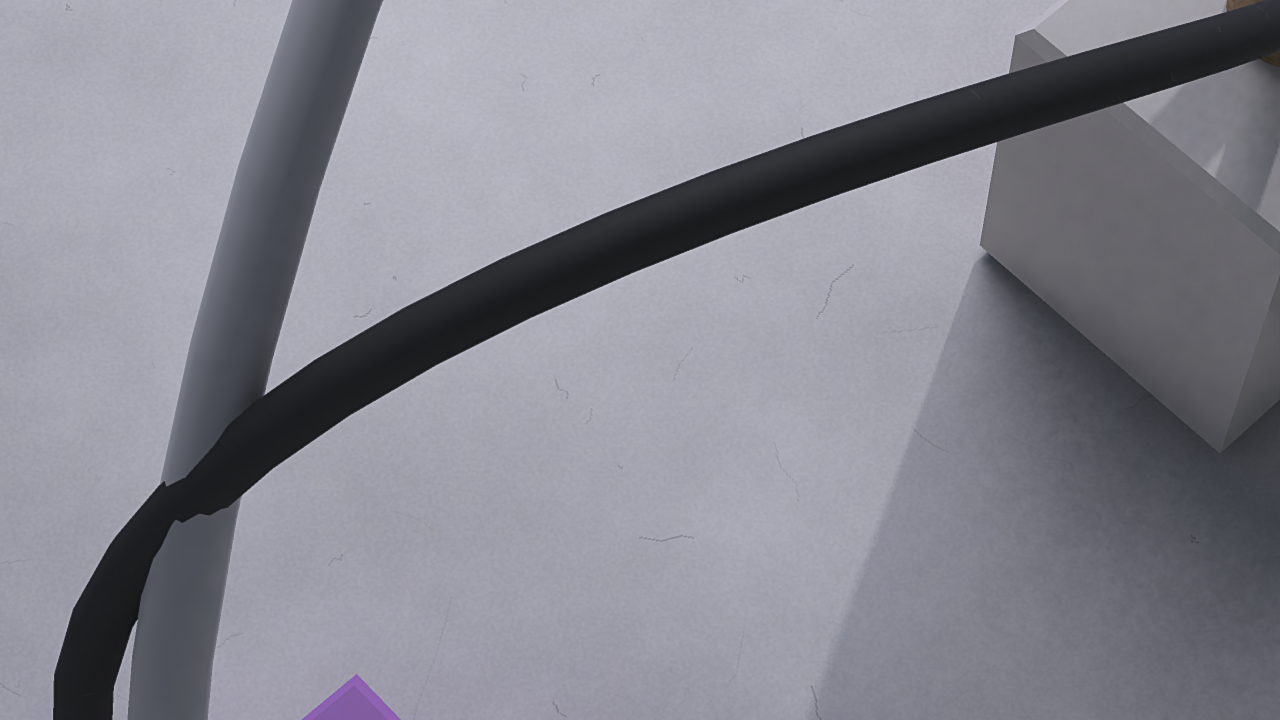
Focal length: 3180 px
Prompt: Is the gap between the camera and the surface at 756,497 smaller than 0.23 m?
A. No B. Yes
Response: A

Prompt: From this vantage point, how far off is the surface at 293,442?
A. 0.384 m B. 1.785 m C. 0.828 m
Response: A

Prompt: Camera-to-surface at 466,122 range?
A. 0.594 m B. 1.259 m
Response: A

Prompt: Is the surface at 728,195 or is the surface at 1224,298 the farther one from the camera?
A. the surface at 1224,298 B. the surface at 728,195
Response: A

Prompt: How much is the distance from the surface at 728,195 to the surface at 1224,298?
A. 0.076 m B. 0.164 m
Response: B

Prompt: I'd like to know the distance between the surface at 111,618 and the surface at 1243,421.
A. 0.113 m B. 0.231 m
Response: B

